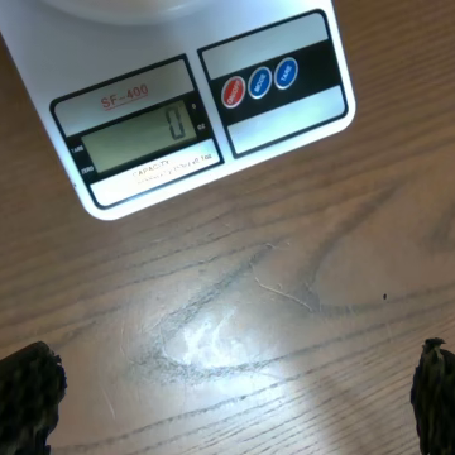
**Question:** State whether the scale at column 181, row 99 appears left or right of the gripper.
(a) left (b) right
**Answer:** a

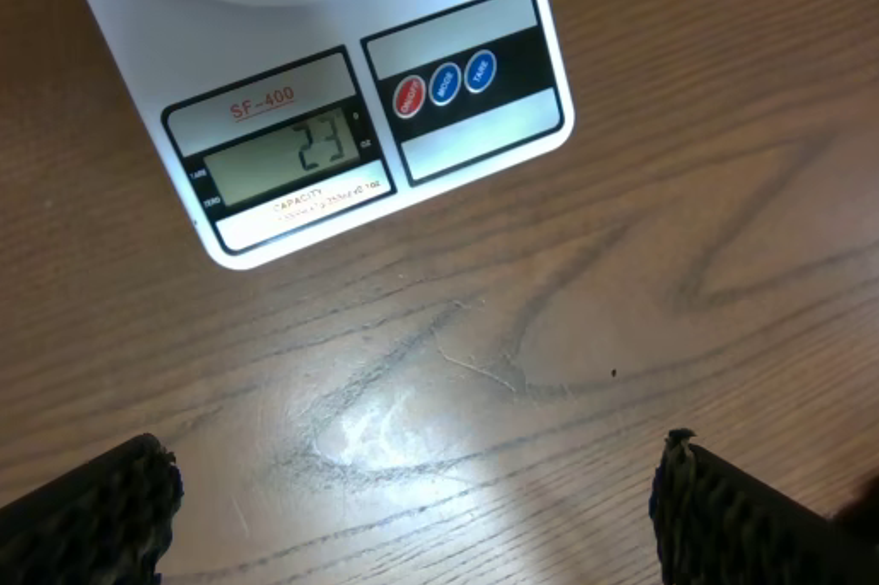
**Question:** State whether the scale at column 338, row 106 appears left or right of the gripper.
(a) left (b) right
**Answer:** a

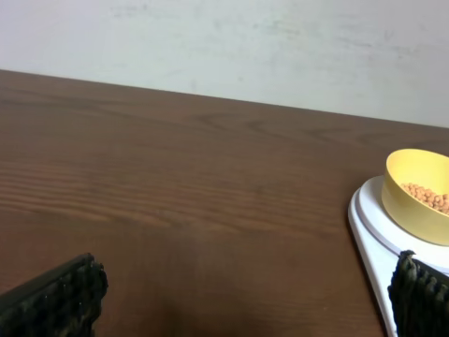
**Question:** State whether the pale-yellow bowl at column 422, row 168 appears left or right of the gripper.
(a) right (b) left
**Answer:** a

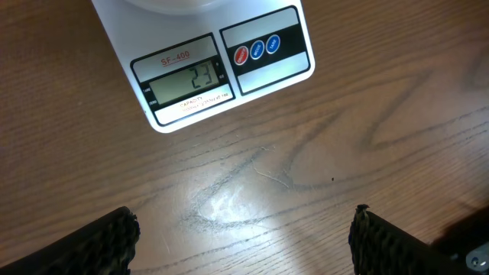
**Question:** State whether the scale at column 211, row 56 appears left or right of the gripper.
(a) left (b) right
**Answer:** a

